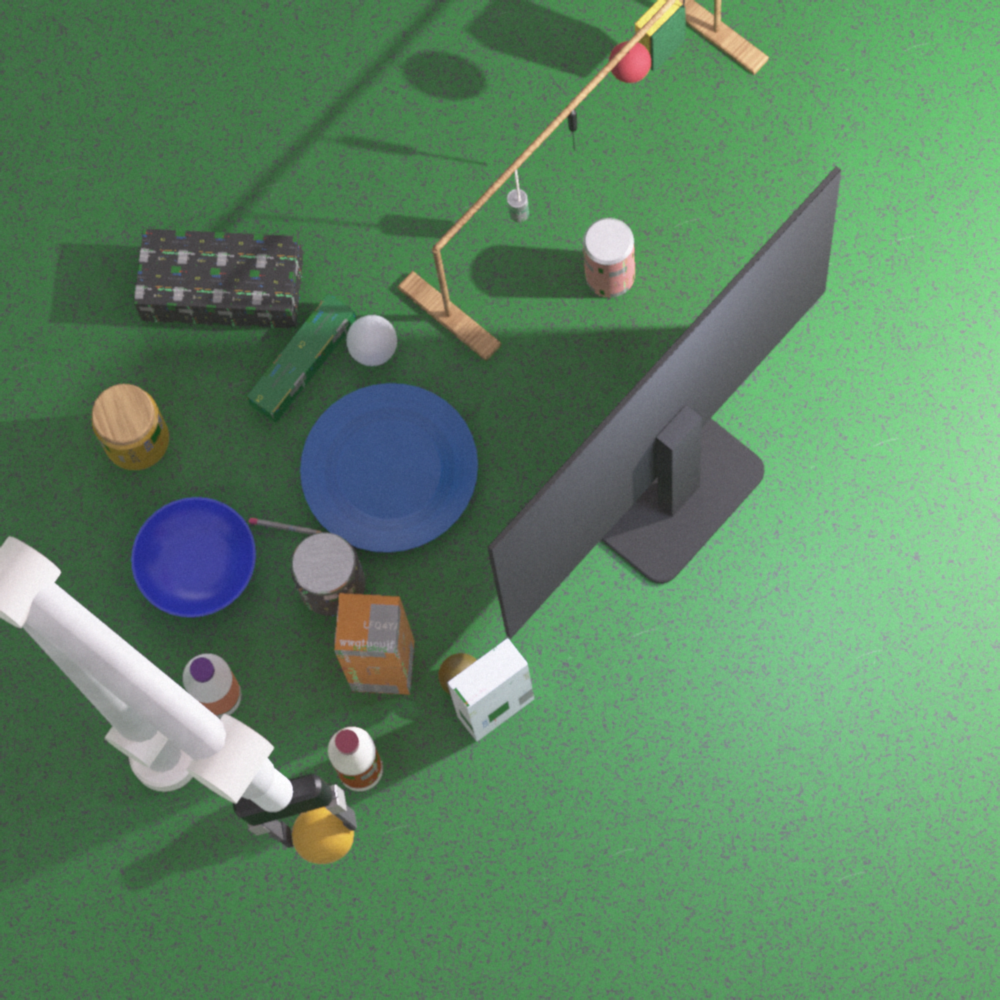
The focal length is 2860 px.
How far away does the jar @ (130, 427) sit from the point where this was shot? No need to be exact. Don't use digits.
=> three hundred sixty-nine centimetres
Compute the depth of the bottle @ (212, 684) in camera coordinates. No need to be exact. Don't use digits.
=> three hundred fifty-eight centimetres
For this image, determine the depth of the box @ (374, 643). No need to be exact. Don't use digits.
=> three hundred forty-eight centimetres
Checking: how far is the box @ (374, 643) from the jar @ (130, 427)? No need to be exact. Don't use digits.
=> forty-seven centimetres
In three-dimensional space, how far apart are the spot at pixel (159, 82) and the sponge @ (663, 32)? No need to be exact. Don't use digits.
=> seventy-two centimetres
